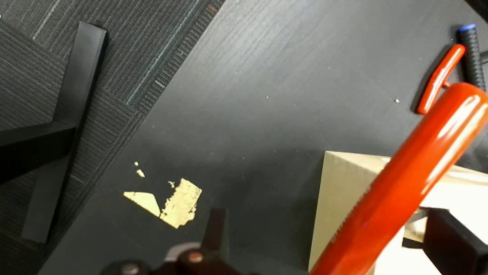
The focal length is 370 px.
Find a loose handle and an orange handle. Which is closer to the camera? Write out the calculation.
Loose handle: pixel (440, 78), depth ≈ 37.8 cm
Orange handle: pixel (401, 194), depth ≈ 13.9 cm
Compare the depths: 13.9 < 37.8
Answer: orange handle
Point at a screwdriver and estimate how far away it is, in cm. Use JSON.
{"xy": [473, 60], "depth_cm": 38.1}
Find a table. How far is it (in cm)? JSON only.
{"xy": [274, 100], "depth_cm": 36.8}
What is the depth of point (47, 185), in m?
1.003
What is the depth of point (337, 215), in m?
0.343
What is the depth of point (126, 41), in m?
1.010
